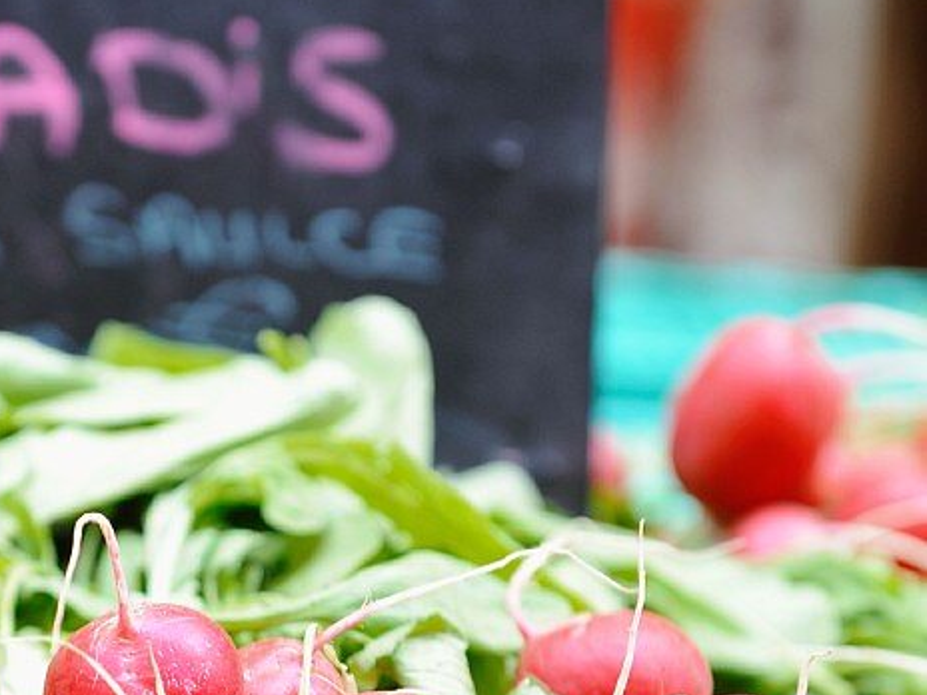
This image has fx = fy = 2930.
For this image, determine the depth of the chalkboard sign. Its depth is about 21.9 inches.
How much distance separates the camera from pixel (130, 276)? Looks like 22.1 inches.
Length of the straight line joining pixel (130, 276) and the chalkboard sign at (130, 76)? Roughly 1.5 inches.
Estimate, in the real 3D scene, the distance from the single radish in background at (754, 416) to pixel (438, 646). I'd say 6.3 inches.
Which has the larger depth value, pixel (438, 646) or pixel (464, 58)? Pixel (464, 58) is deeper.
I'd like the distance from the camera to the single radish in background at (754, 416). Roughly 22.1 inches from the viewpoint.
